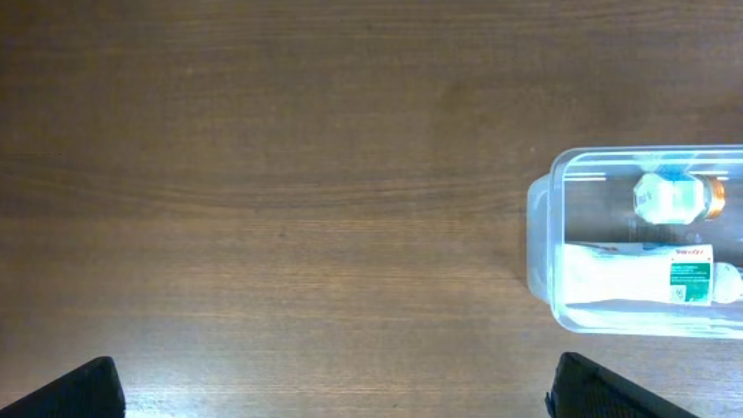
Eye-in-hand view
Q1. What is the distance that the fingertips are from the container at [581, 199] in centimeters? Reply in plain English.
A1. Something like 39.1 cm.

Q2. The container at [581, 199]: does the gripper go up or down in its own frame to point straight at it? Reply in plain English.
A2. It's down.

